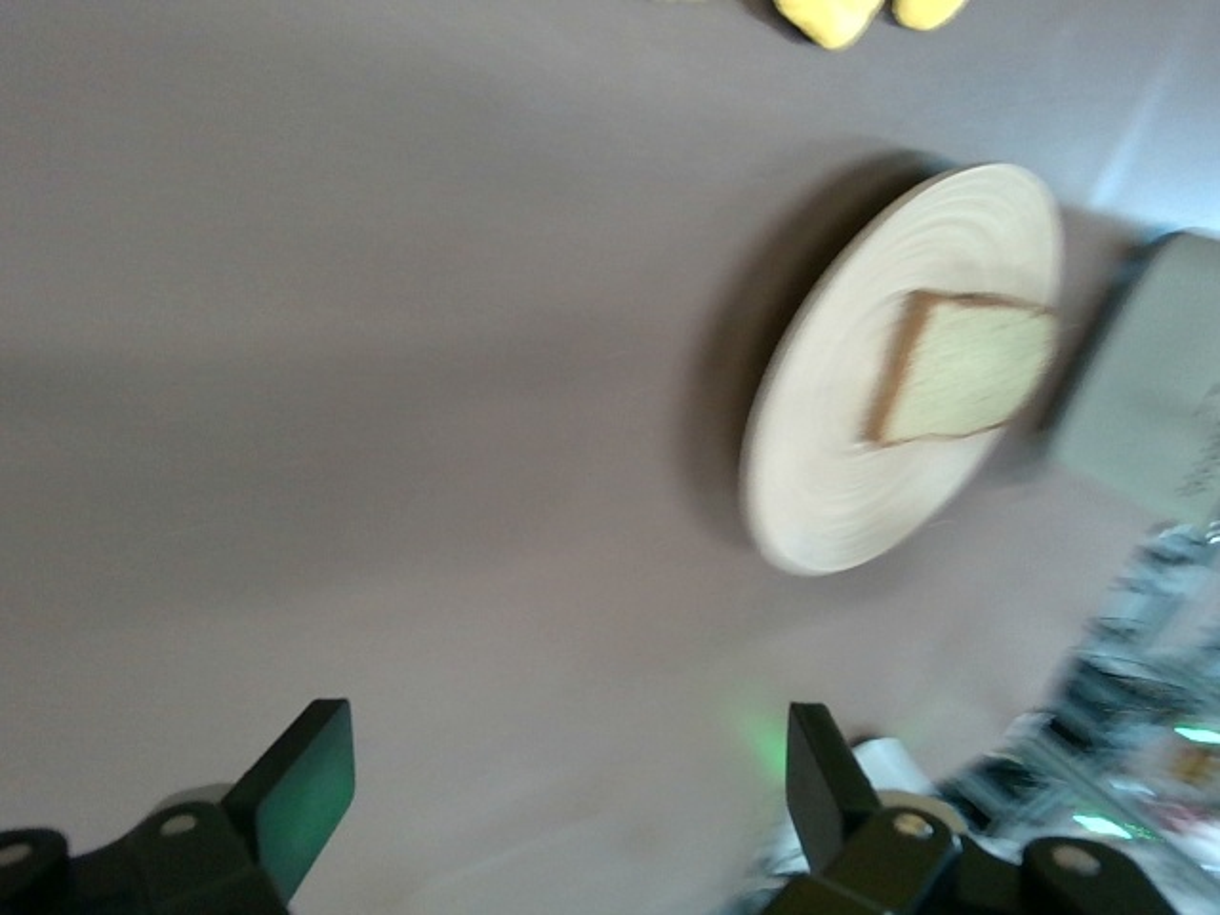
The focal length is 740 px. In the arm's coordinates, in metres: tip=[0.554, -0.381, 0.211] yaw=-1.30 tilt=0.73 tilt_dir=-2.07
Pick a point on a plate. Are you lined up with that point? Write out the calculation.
Plate: at (839, 458)
Going straight down, the gripper lands at: (320, 393)
Error right in the picture: about 0.331 m
Error up in the picture: about -0.145 m
Picture right, in the arm's axes = (cos(yaw), sin(yaw)) = (cos(-1.30), sin(-1.30)) = (0.267, -0.964)
Picture up, in the arm's axes = (-sin(yaw), cos(yaw)) = (0.964, 0.267)
Move = error right * picture right + error up * picture up = 0.331 * (0.267, -0.964) + (-0.145) * (0.964, 0.267) = (-0.051, -0.358) m
Target = tip + move = (0.554, -0.381) + (-0.051, -0.358) = (0.503, -0.739) m
Length of the move = sqrt((-0.051)^2 + (-0.358)^2) = 0.362 m
Lined up (within 0.02 m)? 0.362 >= 0.02, so no
